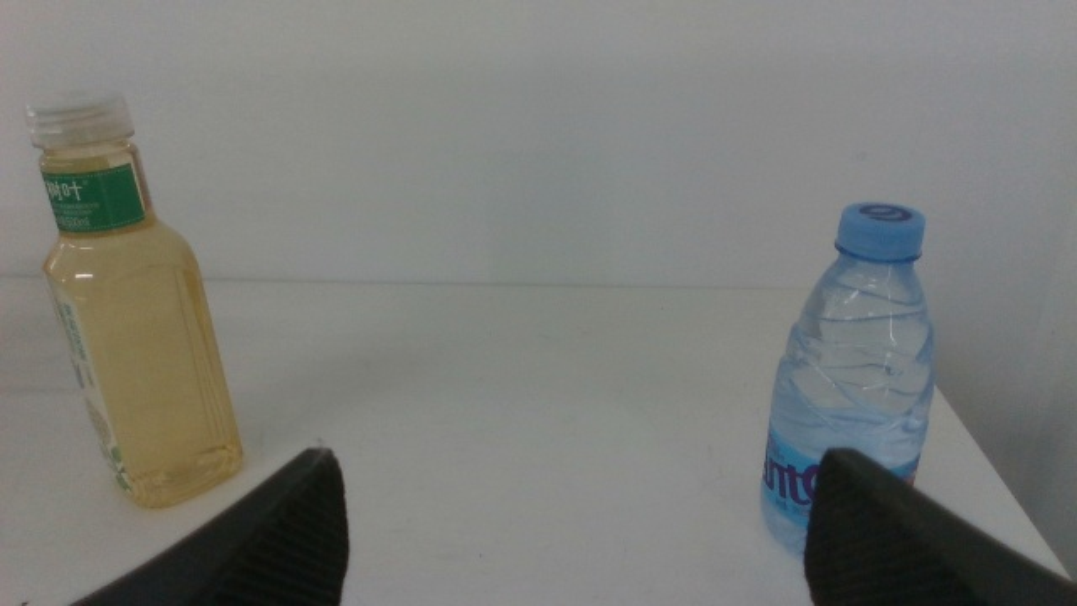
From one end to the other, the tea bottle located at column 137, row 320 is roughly 8 inches.
